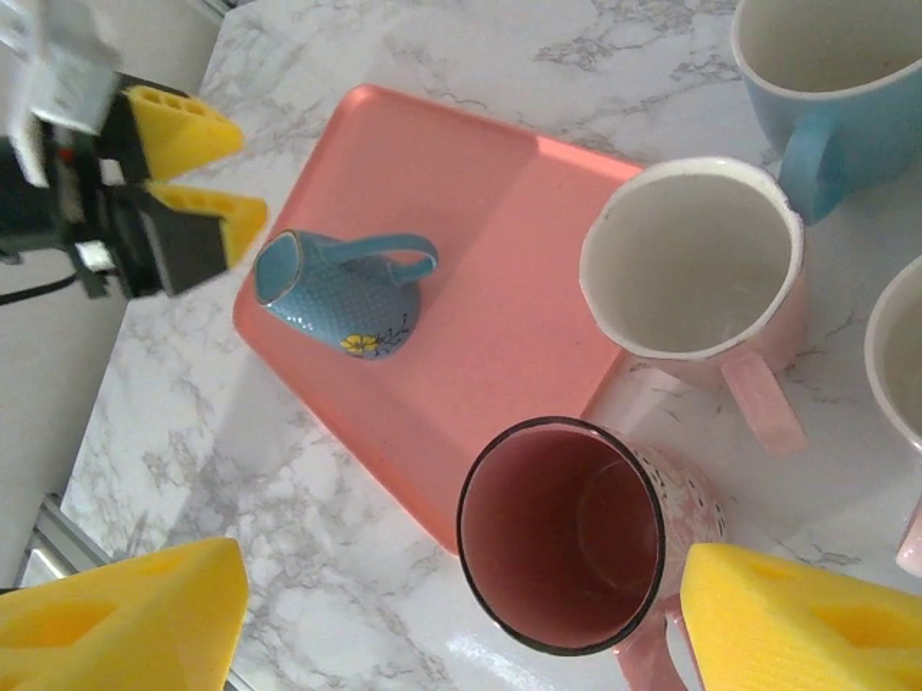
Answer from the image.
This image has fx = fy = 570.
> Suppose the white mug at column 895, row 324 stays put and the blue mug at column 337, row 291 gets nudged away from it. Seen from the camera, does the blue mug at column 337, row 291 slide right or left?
left
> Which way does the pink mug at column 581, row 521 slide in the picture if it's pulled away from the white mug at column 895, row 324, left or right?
left
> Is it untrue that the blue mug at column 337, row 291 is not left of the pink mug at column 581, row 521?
yes
